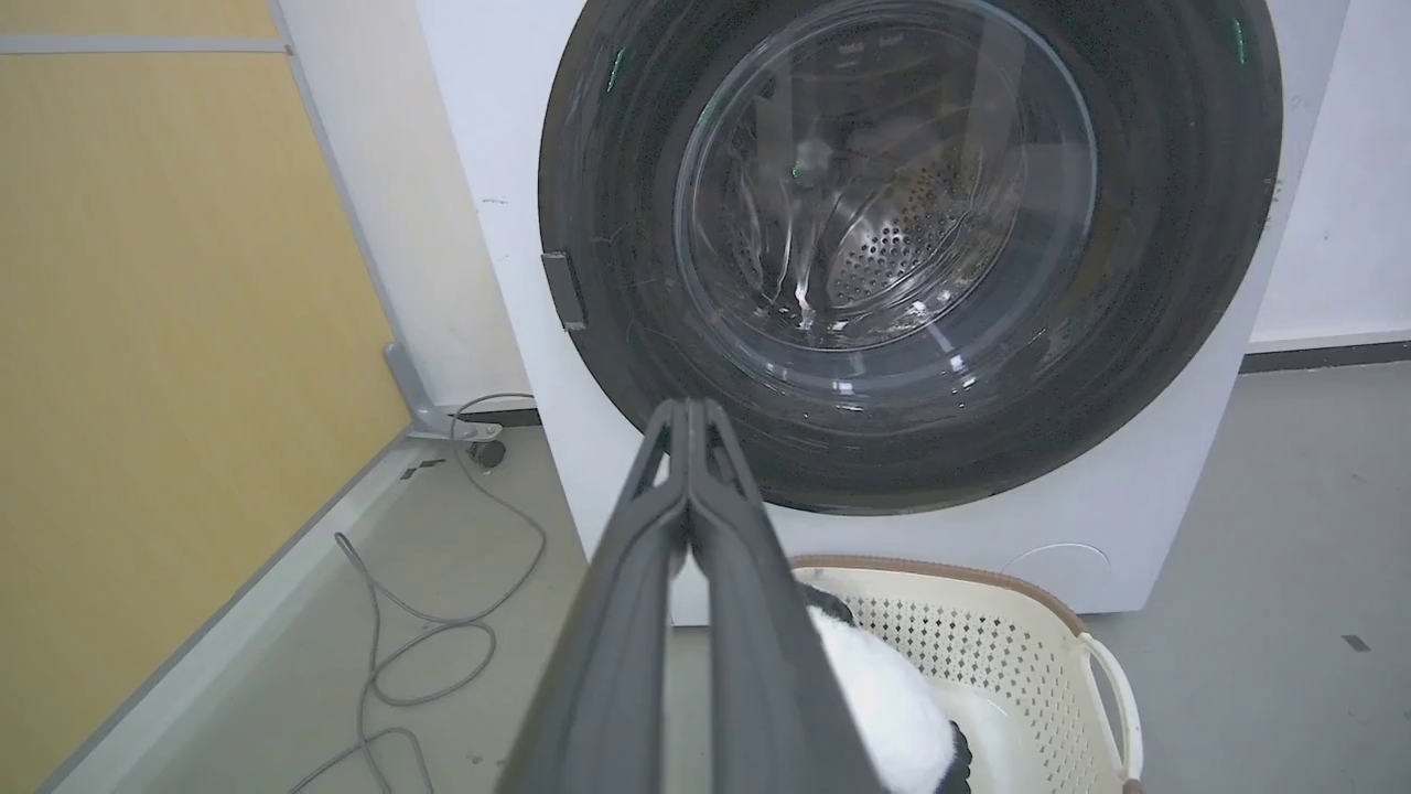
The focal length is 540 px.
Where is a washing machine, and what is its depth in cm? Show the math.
Position in the image: (884, 218)
Opposite edges: (507, 306), (1257, 306)
Size in pixels = 1257 - 507 = 750 px
Physical size ~ 60.5 cm
Distance = focal length * physical size / size in pixels = 540 * 60.5 / 750 = 43.6 cm
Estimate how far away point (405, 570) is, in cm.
86.8
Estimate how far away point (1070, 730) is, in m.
0.43
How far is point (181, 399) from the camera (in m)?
0.69
